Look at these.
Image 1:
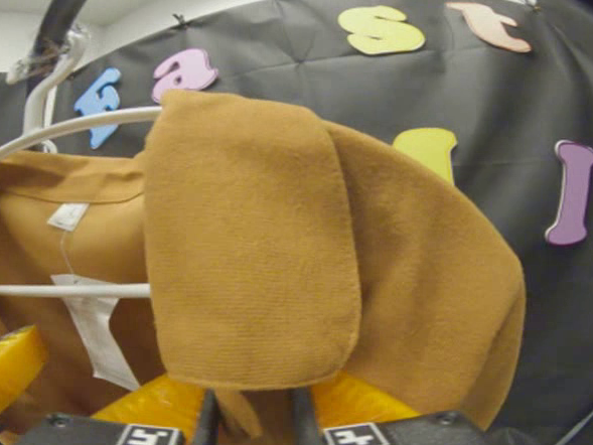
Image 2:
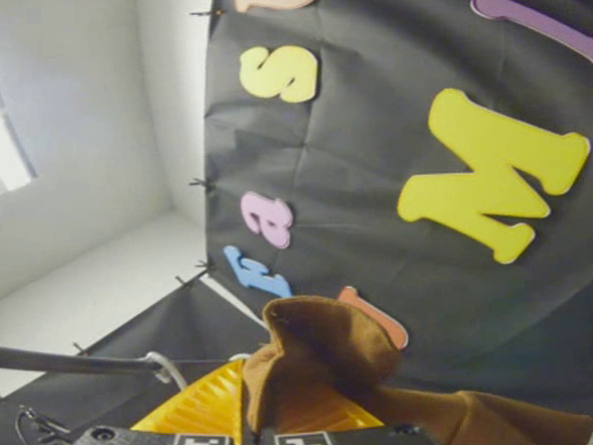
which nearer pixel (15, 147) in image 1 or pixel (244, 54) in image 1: pixel (15, 147) in image 1
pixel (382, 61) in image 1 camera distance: 55.6 cm
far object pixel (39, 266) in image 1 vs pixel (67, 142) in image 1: pixel (67, 142) in image 1
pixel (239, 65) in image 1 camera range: 65.5 cm
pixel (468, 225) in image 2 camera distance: 54.9 cm
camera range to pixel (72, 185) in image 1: 13.4 cm
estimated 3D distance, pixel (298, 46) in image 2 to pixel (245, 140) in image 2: 37.6 cm
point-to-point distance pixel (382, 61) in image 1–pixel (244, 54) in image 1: 33.3 cm
